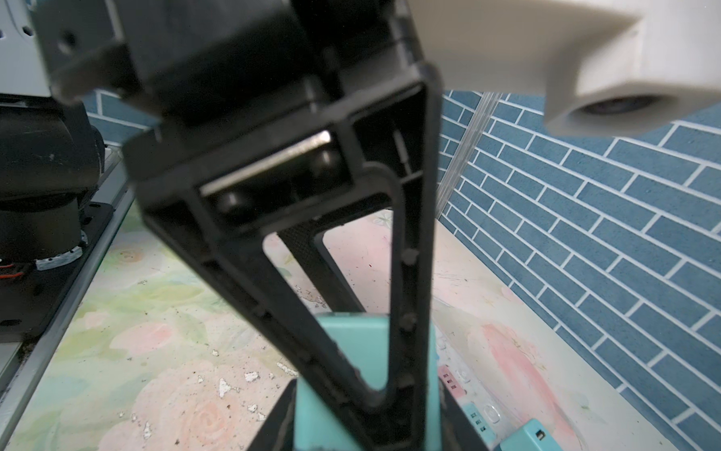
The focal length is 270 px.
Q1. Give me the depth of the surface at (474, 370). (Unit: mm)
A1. ~380 millimeters.

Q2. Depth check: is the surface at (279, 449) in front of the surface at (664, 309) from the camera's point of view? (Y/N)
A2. Y.

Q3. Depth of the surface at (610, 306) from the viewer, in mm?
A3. ~490 millimeters.

